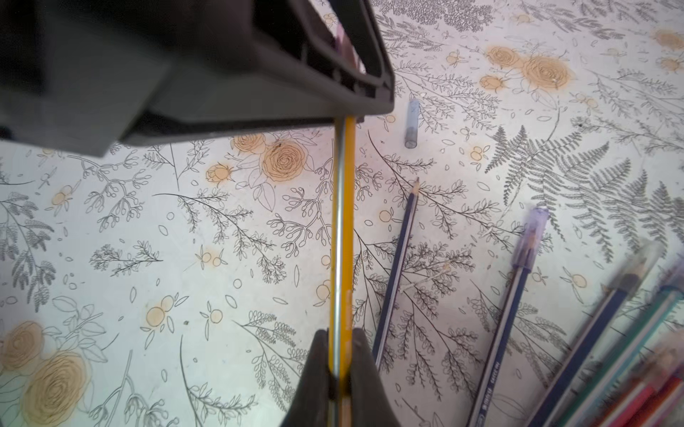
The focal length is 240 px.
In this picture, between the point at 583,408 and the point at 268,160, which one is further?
the point at 268,160

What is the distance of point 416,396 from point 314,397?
0.109 metres

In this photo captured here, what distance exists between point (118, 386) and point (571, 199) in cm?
33.6

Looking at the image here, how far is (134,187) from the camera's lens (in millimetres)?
202

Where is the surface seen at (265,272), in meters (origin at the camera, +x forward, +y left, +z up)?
(0.171, 0.051, -0.042)

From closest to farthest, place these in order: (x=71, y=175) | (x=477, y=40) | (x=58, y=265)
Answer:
1. (x=58, y=265)
2. (x=71, y=175)
3. (x=477, y=40)

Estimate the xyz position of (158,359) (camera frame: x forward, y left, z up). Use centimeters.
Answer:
(15.3, 11.5, -9.0)

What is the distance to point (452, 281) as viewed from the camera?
0.540 ft

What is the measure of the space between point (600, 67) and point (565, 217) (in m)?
0.172

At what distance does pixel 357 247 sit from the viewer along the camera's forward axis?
17.6 cm

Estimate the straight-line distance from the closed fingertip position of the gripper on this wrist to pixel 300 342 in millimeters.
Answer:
69

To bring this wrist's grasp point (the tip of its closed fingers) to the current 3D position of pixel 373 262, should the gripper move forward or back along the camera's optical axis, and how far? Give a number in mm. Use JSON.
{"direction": "forward", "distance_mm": 76}

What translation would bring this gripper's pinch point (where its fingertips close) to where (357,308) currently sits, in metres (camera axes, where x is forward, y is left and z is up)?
(0.065, -0.013, -0.011)

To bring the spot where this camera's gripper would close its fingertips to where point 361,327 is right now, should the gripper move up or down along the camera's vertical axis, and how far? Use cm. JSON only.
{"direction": "down", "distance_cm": 2.1}

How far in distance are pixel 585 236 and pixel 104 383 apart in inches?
13.24

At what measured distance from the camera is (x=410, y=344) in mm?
151

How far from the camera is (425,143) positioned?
0.208 metres

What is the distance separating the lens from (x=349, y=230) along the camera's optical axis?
0.086 meters

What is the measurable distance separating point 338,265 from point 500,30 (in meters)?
0.321

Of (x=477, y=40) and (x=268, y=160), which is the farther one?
(x=477, y=40)

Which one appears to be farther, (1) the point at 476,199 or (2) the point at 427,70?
(2) the point at 427,70

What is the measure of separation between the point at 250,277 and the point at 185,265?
0.050 metres

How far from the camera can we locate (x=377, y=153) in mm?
206

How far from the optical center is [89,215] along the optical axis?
193 mm

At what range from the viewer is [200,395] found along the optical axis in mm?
145

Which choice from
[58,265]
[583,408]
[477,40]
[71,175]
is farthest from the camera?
[477,40]

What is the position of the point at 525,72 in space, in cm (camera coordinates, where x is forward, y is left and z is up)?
(23.6, -18.5, 12.6)
